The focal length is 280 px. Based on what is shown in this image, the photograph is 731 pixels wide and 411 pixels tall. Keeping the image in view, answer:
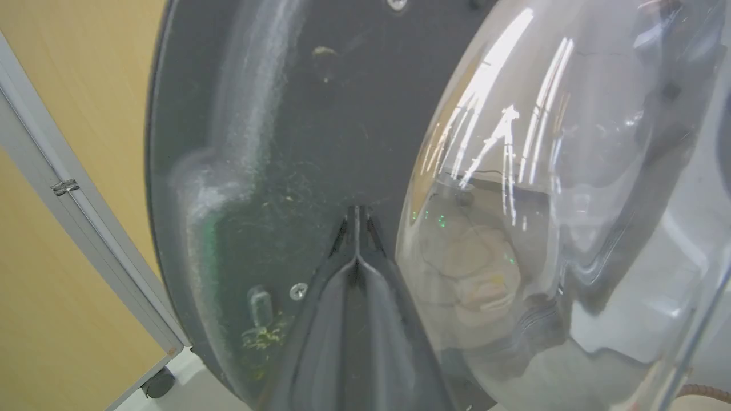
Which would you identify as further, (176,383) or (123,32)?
(176,383)

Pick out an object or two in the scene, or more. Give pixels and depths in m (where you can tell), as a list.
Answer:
- grey trim strip [85, 228]: 0.428 m
- bowl [570, 171]

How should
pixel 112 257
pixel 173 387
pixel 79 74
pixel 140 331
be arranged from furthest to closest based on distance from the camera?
pixel 173 387 → pixel 140 331 → pixel 112 257 → pixel 79 74

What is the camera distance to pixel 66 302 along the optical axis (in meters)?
0.434

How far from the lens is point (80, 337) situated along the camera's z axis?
18.30 inches

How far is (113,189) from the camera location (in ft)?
1.438

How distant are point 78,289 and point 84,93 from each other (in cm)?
31.9

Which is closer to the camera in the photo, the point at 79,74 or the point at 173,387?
the point at 79,74

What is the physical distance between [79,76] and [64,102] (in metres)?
0.042

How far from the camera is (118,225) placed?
462mm

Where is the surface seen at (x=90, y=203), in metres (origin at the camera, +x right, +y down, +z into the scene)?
(-0.429, 0.007, 0.422)

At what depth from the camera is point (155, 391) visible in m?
0.628

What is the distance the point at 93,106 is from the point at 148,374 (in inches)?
22.49

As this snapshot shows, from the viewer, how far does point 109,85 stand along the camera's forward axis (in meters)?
0.399

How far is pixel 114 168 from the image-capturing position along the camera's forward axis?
0.430 meters

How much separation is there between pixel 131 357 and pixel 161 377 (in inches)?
5.29

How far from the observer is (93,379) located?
50.0cm

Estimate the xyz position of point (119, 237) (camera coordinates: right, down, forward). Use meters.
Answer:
(-0.422, 0.067, 0.470)
